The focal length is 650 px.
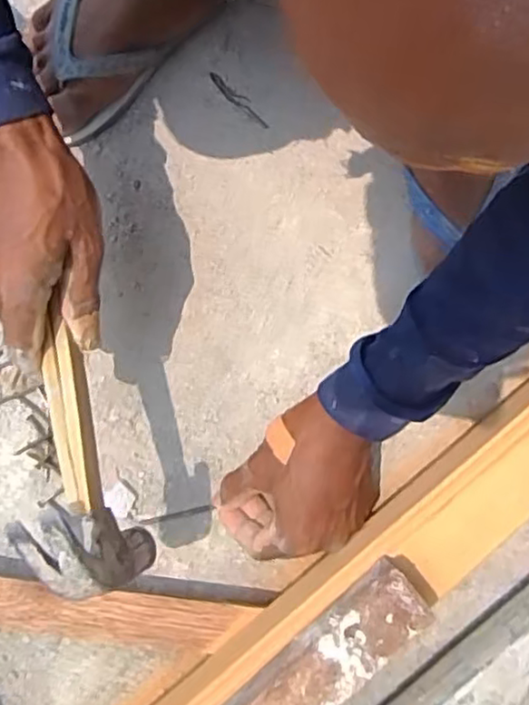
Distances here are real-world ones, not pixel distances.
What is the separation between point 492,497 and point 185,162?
361 millimetres

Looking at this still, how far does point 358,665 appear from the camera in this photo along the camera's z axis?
362mm

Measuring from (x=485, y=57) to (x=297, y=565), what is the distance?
430 millimetres

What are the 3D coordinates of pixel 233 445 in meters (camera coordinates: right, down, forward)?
(-0.024, 0.073, 0.518)

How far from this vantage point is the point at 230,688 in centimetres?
39.0

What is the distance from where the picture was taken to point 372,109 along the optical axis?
16.1 cm

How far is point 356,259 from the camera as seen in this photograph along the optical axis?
54.8 cm

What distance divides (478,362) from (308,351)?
0.173m

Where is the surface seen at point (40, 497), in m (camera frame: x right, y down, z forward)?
(-0.173, 0.111, 0.510)

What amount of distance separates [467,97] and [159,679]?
1.561 ft

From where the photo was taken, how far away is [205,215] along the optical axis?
1.807 ft

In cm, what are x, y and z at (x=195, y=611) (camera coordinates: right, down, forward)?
(-4.8, 18.1, 46.5)

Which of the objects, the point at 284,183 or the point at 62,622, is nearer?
the point at 62,622

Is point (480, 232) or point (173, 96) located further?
point (173, 96)

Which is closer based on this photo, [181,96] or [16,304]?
[16,304]

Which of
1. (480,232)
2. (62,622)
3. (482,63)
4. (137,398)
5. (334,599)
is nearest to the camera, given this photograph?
(482,63)

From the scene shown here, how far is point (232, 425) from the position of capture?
1.713 feet

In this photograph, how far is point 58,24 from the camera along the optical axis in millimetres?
529

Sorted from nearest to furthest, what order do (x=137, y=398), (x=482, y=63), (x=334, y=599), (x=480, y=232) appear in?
(x=482, y=63) → (x=480, y=232) → (x=334, y=599) → (x=137, y=398)

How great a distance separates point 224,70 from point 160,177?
114 mm

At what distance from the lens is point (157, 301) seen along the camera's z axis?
0.539m

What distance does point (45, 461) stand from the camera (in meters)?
0.509

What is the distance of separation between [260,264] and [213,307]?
0.054 meters
